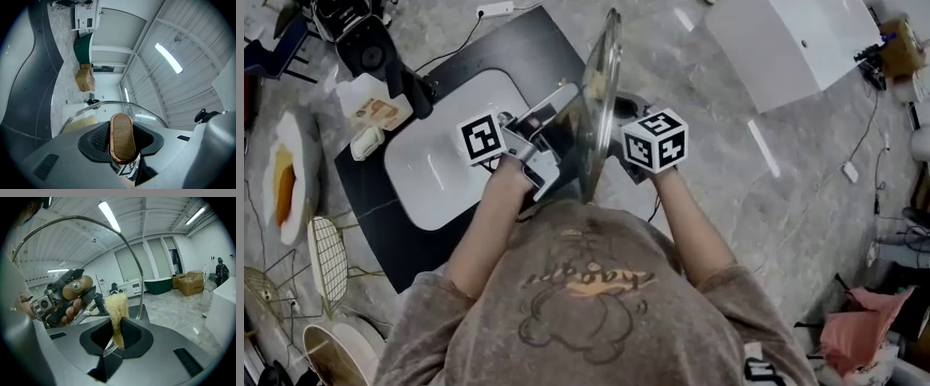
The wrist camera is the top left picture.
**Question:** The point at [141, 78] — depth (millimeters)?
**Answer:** 2742 millimeters

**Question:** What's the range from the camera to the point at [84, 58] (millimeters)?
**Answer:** 1738 millimeters

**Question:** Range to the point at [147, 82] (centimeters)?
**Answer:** 237.0 centimeters

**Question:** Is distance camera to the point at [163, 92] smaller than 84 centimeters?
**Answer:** no

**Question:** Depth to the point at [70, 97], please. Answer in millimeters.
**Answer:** 1363 millimeters

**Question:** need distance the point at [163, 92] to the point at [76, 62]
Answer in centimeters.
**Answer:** 343.0 centimeters

